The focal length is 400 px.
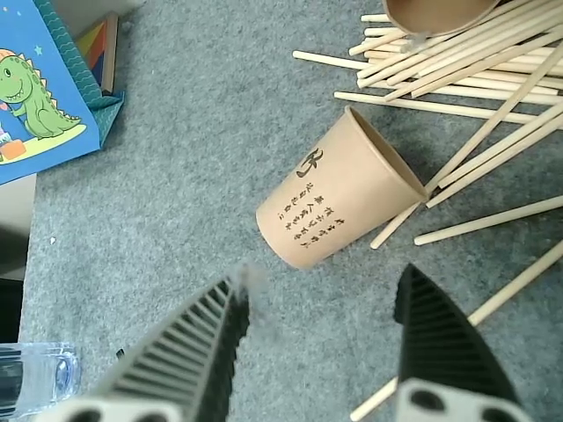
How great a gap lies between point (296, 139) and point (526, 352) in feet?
0.678

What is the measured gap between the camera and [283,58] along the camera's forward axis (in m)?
0.347

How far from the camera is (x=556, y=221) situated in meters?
0.219

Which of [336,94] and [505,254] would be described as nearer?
[505,254]

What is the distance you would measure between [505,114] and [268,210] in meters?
0.154

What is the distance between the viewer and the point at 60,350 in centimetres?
37.7

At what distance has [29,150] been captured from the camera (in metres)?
0.443

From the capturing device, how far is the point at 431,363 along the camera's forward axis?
8.7 cm

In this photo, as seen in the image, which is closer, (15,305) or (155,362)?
(155,362)

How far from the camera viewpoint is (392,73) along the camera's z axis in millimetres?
281

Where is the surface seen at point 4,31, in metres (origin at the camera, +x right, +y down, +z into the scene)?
(-0.271, -0.178, 0.389)

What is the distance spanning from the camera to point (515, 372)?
0.691 feet

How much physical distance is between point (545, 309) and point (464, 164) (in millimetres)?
91

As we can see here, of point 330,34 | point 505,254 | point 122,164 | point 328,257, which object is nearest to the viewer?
point 505,254

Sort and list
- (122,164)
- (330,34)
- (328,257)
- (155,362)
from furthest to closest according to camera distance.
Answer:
(122,164) → (330,34) → (328,257) → (155,362)

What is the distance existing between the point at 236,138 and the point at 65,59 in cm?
20.0

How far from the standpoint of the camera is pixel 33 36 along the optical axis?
1.266 ft

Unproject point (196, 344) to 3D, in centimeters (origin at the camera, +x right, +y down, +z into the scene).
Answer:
(-2.0, 3.1, 9.4)

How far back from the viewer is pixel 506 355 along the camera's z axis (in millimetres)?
215

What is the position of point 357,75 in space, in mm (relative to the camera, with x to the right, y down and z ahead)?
(58, -101, 295)

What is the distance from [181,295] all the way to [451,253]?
21.5 cm

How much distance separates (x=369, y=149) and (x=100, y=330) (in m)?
0.308

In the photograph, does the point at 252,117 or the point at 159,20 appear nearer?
the point at 252,117
